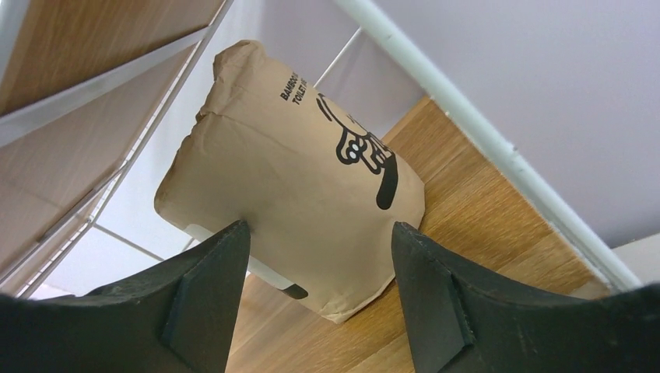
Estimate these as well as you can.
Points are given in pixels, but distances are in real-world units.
The distance from the point at (x=583, y=219) to the point at (x=132, y=259) is 0.573 metres.
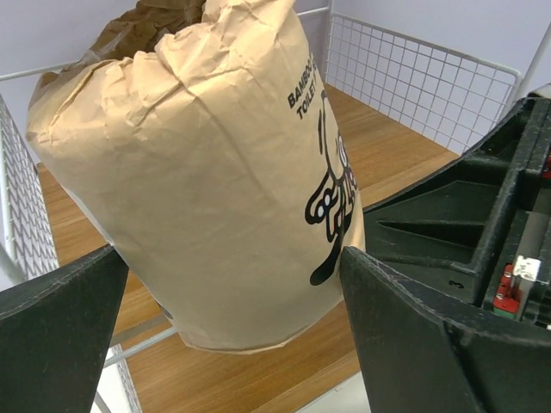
The distance from the point at (x=428, y=336) to the point at (x=179, y=107) is 0.074 metres.
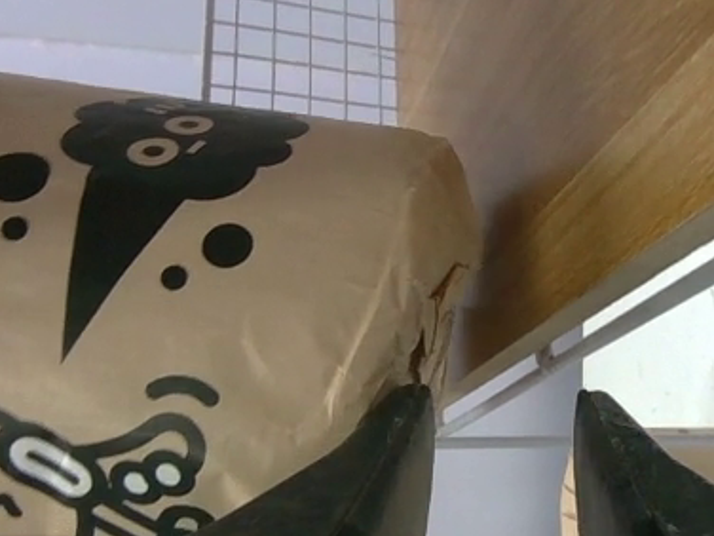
The distance from the point at (x=675, y=236) to the point at (x=177, y=25) is 0.596 metres.
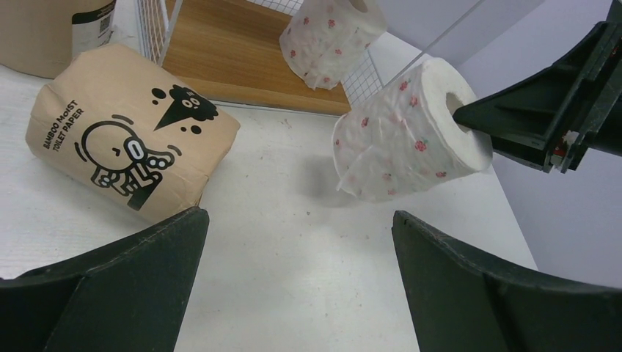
The distance from the point at (x=415, y=86) to the point at (x=362, y=295) is 0.246 metres.
